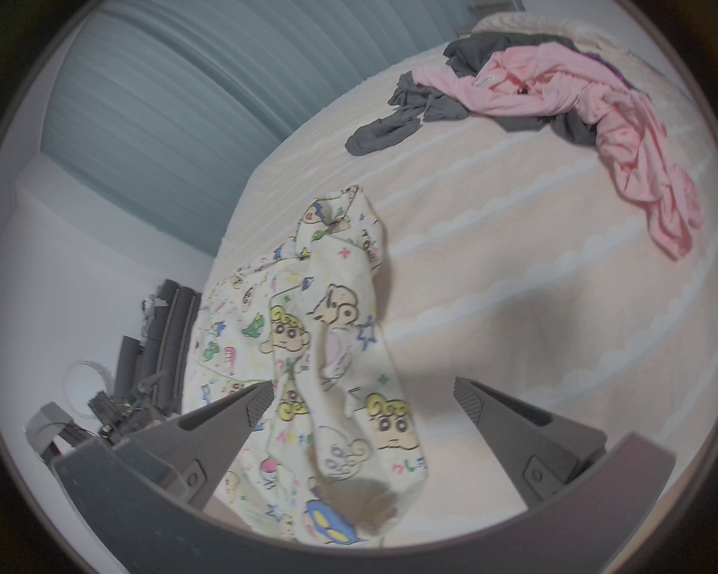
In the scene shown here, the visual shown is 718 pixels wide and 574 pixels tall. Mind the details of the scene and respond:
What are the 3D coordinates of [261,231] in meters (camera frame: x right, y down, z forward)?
(-0.230, -0.132, 0.420)

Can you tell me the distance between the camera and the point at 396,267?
0.178 m

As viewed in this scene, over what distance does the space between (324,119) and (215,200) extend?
139.9cm

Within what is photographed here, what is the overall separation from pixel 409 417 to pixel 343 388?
0.204ft

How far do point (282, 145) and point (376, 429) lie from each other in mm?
1208

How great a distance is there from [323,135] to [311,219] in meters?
0.466

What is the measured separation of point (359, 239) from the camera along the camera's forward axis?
20.7cm

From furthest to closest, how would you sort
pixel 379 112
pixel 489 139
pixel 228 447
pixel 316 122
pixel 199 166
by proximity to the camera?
pixel 199 166, pixel 316 122, pixel 379 112, pixel 489 139, pixel 228 447

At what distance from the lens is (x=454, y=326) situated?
130 millimetres

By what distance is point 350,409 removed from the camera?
5.73 inches

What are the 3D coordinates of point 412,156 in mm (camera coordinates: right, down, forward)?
(75, -181, 231)

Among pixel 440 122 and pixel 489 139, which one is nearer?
pixel 489 139

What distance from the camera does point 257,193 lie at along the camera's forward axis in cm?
64.2

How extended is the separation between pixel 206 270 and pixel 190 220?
58.9 centimetres

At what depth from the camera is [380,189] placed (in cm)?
23.7

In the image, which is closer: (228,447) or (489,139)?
(228,447)

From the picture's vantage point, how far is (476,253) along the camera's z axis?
140 millimetres

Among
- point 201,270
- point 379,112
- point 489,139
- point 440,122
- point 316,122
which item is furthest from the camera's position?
point 201,270

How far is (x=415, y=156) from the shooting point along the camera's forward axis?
229mm

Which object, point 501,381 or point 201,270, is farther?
point 201,270

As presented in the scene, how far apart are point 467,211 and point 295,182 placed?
41.2 centimetres

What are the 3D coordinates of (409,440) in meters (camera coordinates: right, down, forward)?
(0.036, 0.107, 0.112)

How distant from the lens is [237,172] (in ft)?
4.093
